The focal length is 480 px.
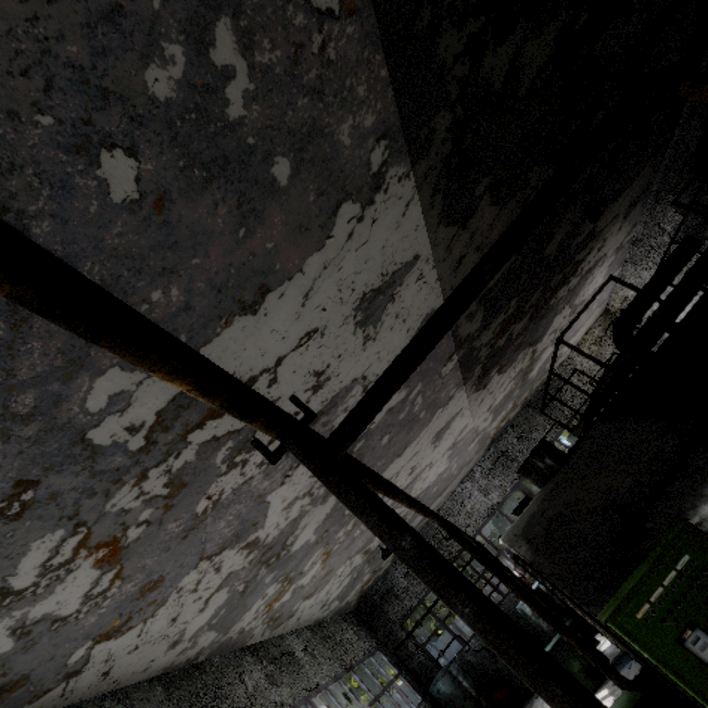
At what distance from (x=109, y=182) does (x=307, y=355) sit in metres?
3.53

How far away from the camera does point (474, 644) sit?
1922cm

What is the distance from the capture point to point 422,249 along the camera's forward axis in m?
7.18

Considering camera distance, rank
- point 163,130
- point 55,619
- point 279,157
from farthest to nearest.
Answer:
point 55,619
point 279,157
point 163,130

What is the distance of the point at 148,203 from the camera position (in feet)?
12.0

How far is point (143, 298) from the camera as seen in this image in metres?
4.06

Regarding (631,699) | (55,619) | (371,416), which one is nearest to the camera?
(371,416)

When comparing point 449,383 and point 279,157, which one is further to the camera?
point 449,383

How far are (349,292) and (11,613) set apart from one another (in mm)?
5419

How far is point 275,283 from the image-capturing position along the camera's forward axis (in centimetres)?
520

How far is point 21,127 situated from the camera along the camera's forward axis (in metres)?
2.81

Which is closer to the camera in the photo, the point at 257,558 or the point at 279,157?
the point at 279,157

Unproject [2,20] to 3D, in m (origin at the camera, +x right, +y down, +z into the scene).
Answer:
(-1.85, -1.75, 2.52)

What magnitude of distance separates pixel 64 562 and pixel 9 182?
424cm

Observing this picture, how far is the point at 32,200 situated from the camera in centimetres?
304

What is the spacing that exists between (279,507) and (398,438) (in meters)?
3.85

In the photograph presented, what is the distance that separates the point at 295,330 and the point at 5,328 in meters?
3.17

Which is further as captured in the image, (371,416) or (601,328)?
(601,328)

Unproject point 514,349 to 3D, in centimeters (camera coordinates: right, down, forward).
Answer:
(486, -9, 1481)

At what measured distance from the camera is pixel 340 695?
48088 mm

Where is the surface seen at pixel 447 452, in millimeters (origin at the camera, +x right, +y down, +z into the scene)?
(3163, 3387, 16260)

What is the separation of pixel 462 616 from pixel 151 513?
5.28 meters

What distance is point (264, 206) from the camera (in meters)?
4.51
